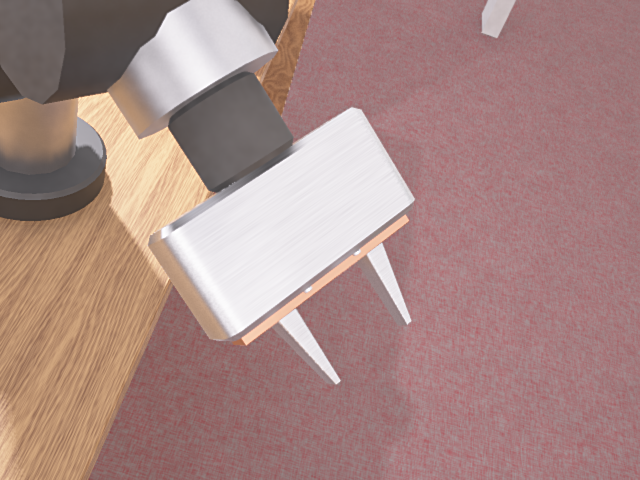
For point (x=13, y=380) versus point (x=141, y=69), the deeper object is point (x=13, y=380).
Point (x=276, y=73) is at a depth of 173.0 cm.
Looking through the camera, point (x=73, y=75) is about 32.8 cm away.
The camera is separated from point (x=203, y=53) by 33.9 cm.
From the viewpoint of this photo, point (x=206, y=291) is 35.1 cm away.
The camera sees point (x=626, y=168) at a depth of 246.3 cm.
